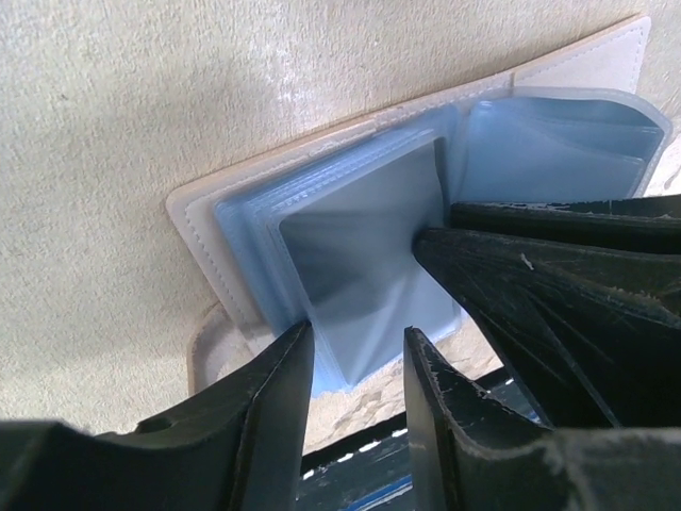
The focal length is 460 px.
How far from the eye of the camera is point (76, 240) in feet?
0.383

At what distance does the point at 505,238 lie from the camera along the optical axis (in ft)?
0.397

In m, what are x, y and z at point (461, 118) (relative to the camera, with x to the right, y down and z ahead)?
(0.035, -0.040, 0.130)

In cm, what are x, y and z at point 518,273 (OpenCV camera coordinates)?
(4.6, 0.5, 11.5)

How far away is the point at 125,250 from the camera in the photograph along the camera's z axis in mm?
123

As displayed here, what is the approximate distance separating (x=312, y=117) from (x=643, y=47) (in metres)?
0.120

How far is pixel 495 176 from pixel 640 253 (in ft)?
0.172

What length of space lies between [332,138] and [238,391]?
68mm

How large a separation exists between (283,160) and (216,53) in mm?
30

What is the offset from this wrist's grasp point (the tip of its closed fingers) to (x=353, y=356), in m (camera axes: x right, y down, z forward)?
(-0.001, 0.011, 0.019)

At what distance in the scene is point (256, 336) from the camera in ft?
0.521

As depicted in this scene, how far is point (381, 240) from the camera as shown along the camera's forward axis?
14.1 centimetres

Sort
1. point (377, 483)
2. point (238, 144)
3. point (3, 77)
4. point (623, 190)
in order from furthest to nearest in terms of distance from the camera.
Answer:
point (377, 483) > point (623, 190) > point (238, 144) > point (3, 77)

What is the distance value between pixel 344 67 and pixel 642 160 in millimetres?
96

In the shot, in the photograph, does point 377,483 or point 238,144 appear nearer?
point 238,144

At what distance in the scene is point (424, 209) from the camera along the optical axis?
14.0 centimetres

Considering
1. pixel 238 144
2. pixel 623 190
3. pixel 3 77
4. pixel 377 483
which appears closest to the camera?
pixel 3 77

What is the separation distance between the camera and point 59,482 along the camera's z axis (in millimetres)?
36

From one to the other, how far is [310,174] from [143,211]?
1.67 inches

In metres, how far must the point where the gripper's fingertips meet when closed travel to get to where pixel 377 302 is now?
0.015

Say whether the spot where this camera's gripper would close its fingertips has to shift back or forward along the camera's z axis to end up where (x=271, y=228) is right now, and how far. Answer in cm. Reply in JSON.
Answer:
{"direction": "back", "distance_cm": 2.7}

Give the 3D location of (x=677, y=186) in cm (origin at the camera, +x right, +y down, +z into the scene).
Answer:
(16.8, -3.4, 21.2)

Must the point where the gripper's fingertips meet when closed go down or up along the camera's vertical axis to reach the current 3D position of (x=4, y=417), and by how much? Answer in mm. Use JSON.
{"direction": "down", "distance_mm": 22}

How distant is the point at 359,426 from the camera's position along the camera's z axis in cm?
23.1

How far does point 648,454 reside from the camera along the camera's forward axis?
0.098ft

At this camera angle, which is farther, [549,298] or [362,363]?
[362,363]

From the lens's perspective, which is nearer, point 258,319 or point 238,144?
point 238,144
